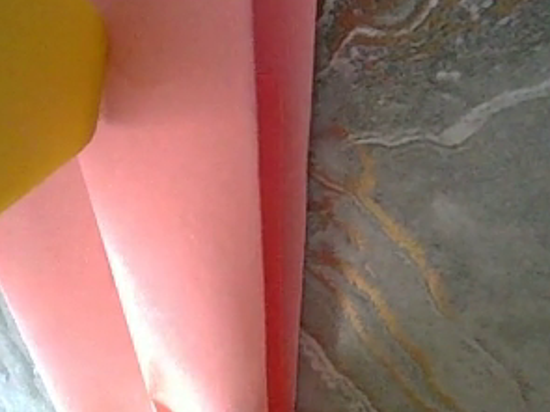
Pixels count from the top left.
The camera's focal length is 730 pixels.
- camera range to pixel x=291, y=209: 9 centimeters
- camera range to pixel x=207, y=271: 9 centimeters
- camera range to pixel x=511, y=282: 8 centimeters
- camera range to pixel x=370, y=222: 9 centimeters
- camera range to pixel x=51, y=407: 12 centimeters
- camera range to pixel x=299, y=323: 9 centimeters
